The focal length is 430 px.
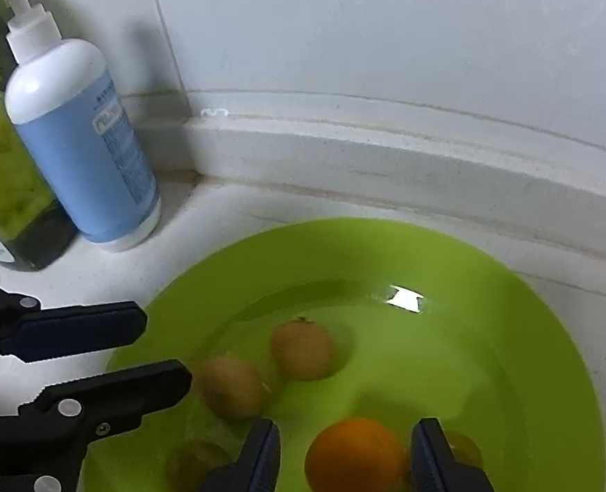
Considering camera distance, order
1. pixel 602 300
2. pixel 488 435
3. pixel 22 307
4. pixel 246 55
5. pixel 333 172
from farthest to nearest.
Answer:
pixel 333 172 → pixel 246 55 → pixel 602 300 → pixel 488 435 → pixel 22 307

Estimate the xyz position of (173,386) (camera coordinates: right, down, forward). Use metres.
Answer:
(-0.044, 0.045, 0.132)

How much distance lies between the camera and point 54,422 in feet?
0.301

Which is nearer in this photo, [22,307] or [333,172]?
[22,307]

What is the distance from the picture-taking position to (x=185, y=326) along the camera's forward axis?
7.73 inches

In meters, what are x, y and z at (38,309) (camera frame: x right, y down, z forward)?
(-0.097, 0.019, 0.134)

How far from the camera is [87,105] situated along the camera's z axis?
19.0 cm

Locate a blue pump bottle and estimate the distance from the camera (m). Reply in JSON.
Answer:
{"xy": [82, 143], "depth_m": 0.198}

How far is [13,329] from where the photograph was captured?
0.121 meters

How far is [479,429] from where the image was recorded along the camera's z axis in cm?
15.2

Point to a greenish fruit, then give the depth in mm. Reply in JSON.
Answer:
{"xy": [194, 463], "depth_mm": 141}

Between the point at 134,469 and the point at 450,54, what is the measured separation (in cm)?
23.6

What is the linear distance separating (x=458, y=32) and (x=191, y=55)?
0.504ft

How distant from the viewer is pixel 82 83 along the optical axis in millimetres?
183

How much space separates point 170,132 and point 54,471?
0.235 metres

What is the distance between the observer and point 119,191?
230 millimetres

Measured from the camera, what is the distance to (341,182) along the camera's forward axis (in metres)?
0.254

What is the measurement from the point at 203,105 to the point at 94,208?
0.312 feet

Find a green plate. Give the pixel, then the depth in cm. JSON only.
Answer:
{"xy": [513, 282], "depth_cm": 18.0}

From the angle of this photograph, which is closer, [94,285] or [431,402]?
[431,402]
